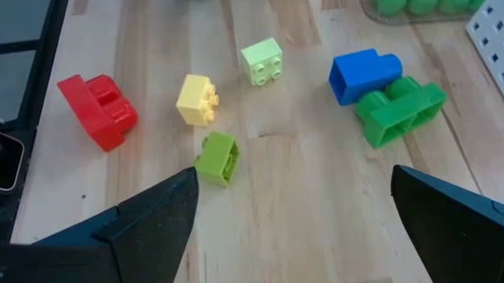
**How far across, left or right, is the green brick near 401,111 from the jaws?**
Measured sideways from the fingers, the position of the green brick near 401,111 is 3.4 inches right.

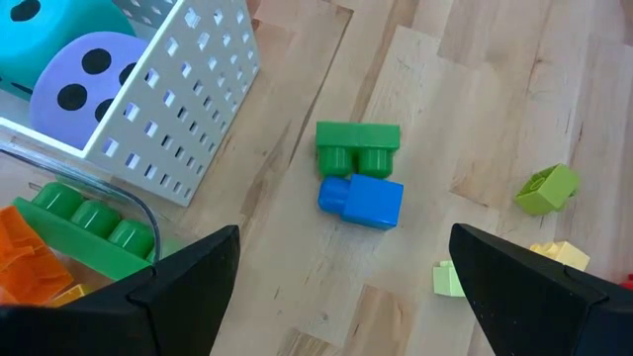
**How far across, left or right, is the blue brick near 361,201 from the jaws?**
Measured sideways from the fingers, the position of the blue brick near 361,201 is 0.8 inches right.

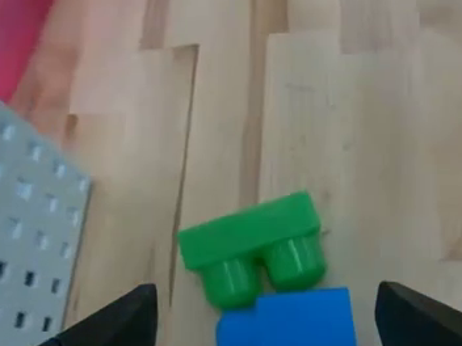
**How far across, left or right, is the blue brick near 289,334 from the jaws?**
Measured sideways from the fingers, the position of the blue brick near 289,334 is 0.5 inches right.

